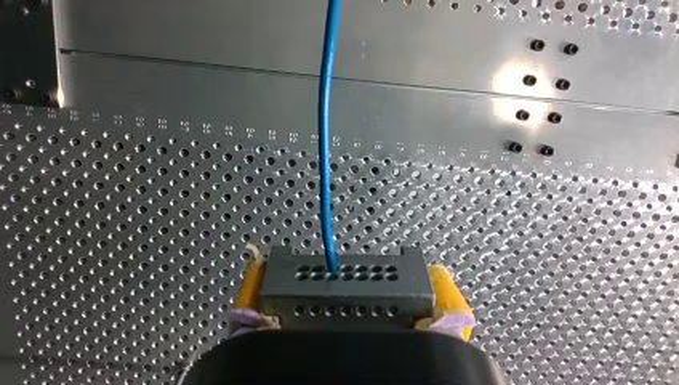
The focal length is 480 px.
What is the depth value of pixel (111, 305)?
Pixel (111, 305) sits about 19.6 in away.
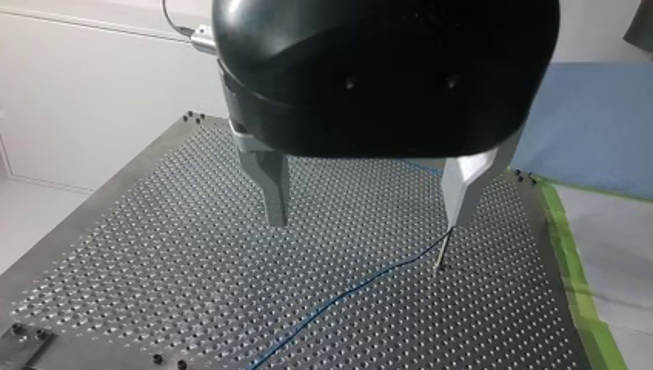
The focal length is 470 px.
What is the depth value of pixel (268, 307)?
Pixel (268, 307) sits about 24.8 in away.
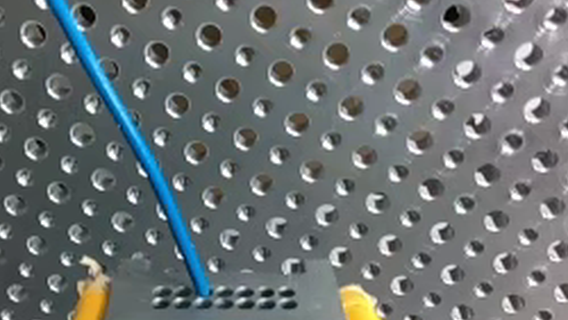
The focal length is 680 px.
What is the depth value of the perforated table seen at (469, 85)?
The perforated table seen at (469, 85) sits about 9.8 in away.
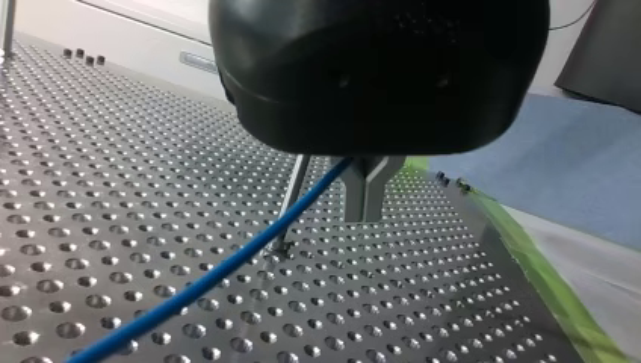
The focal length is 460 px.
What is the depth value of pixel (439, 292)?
Pixel (439, 292) sits about 11.7 in away.
